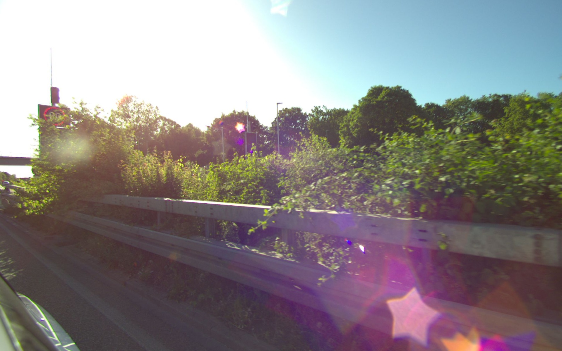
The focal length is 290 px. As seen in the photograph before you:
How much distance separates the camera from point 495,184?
1.95 meters

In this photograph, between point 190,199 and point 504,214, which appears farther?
point 190,199

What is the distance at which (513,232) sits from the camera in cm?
160

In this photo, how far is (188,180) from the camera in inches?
216

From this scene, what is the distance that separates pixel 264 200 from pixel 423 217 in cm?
228

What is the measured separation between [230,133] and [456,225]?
72146 millimetres

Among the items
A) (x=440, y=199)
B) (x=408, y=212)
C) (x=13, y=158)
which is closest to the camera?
(x=440, y=199)

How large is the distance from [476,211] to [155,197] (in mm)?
4448

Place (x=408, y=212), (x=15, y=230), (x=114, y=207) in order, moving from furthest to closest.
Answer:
(x=15, y=230)
(x=114, y=207)
(x=408, y=212)

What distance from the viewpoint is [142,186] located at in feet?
17.3

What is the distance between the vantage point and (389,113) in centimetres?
3983

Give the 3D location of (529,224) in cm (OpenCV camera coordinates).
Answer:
(152, 29, 176)

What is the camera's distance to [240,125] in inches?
2716

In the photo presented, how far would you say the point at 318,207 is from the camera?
13.2ft

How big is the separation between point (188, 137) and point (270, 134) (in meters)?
22.3

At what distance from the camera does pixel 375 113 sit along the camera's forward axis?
133 ft

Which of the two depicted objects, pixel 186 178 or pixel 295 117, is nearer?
pixel 186 178

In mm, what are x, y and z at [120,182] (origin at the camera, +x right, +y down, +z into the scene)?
(-3308, 172, 6187)

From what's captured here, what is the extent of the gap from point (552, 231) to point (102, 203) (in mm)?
6539

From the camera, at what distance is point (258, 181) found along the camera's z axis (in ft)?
15.9

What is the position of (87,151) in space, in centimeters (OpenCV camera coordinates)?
(-443, -52, 684)

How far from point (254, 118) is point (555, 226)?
244 feet

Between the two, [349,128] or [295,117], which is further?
[295,117]
